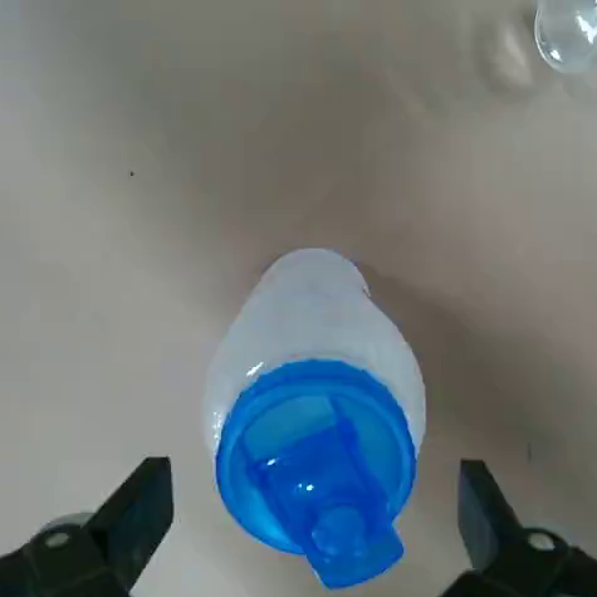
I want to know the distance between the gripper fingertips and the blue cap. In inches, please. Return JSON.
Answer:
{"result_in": 0.7}
